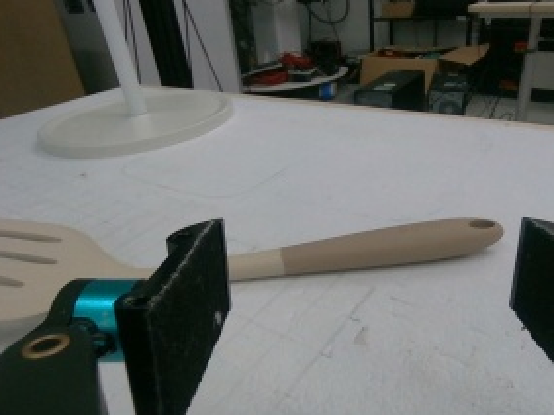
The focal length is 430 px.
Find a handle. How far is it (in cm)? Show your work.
Position in the image: (453, 237)
Edge pixels: (363, 234), (367, 267)
Span in the image = sqrt((367 - 363)^2 + (267 - 234)^2) = 33 px
Physical span ≈ 1.7 cm
Distance = focal length * physical span / span in the image = 430 * 1.7 / 33 = 22.2 cm
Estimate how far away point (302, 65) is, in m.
3.060
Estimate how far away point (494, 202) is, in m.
0.273
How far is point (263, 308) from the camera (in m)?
0.204
